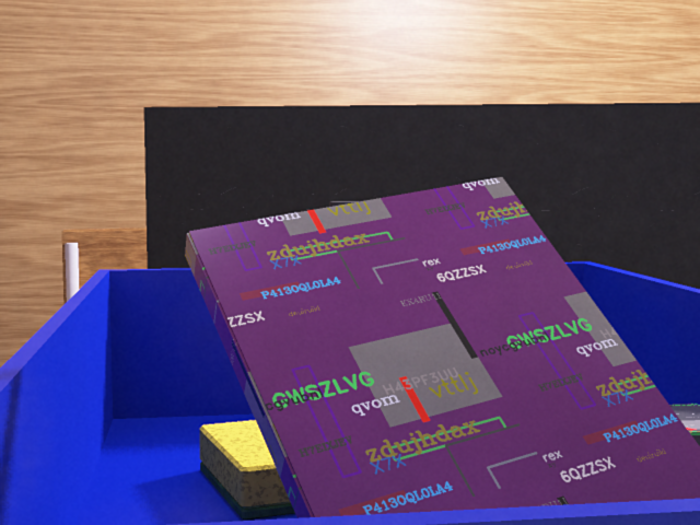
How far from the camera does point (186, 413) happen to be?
32.25 inches

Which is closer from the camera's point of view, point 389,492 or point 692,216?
point 389,492

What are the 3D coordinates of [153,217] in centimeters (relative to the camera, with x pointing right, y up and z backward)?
(-23.1, 5.3, -121.6)

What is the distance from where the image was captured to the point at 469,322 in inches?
17.81

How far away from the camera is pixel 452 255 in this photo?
18.89 inches

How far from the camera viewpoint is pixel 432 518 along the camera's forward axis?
0.238 metres

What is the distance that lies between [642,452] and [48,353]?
0.890 ft

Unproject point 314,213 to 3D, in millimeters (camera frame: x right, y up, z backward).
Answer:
(-17, 23, -483)

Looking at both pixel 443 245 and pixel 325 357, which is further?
pixel 443 245

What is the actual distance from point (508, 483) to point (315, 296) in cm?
11.5

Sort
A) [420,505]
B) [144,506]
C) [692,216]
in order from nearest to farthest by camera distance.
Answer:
[420,505] < [144,506] < [692,216]

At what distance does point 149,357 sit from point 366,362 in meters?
0.419

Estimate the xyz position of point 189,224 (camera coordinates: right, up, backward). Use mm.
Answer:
(-188, 44, -1212)

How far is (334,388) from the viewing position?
1.360ft

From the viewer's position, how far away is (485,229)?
1.628 feet

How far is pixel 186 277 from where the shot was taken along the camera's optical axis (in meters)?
0.809

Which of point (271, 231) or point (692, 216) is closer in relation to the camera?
point (271, 231)

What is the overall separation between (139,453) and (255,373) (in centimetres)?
33.2

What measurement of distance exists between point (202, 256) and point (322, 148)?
747mm

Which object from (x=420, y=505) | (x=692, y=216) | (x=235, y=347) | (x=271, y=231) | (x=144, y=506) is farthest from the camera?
(x=692, y=216)

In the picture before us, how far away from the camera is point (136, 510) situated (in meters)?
0.597

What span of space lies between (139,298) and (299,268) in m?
0.377

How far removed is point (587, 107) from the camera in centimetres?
115.3
